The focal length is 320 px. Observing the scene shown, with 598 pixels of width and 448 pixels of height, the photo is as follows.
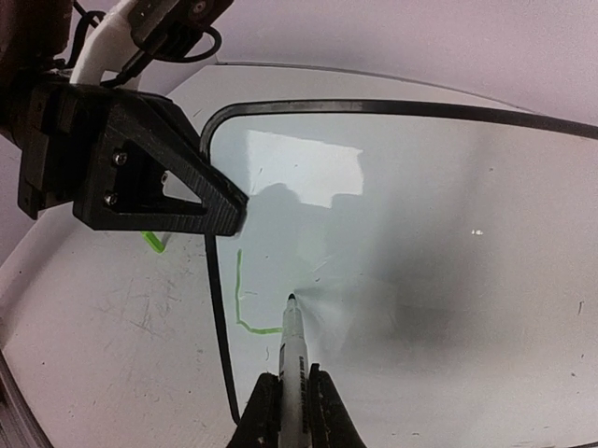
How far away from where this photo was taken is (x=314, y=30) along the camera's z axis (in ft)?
1.803

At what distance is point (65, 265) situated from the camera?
376mm

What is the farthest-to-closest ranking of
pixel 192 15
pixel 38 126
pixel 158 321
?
pixel 158 321, pixel 192 15, pixel 38 126

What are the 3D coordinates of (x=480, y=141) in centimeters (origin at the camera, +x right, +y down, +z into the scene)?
(7.1, -3.2, 10.4)

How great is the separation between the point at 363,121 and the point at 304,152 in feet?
0.087

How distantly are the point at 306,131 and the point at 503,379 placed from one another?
15.7 cm

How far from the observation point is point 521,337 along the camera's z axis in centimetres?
12.1

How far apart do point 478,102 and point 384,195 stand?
44.3cm

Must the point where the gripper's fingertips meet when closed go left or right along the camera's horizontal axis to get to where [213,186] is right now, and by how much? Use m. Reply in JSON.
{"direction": "left", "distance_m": 0.036}

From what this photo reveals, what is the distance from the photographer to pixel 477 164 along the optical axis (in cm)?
10.7

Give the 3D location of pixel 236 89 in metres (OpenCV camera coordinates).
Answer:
(-0.107, -0.265, 0.581)

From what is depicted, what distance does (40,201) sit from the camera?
119 millimetres

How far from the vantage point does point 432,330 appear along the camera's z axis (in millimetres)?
134

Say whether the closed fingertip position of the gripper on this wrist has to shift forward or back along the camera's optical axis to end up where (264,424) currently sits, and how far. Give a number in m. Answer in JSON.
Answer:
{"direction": "back", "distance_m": 0.027}

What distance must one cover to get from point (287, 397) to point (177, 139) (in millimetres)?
111

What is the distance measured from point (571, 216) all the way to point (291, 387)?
128 millimetres

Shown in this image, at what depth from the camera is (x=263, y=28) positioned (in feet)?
1.974

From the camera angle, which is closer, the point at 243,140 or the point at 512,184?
the point at 512,184

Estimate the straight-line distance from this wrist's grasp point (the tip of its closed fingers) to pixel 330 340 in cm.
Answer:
5.9

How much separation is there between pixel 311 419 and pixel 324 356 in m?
0.087

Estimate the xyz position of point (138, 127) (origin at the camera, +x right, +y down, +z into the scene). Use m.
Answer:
(-0.066, -0.042, 0.123)

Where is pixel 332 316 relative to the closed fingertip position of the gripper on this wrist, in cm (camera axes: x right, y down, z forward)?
(1.6, -0.9, 5.2)

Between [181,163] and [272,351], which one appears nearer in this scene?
[181,163]

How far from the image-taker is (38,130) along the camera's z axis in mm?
103

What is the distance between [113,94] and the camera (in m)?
0.121

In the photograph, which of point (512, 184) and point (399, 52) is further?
point (399, 52)

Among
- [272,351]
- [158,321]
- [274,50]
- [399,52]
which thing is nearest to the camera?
[272,351]
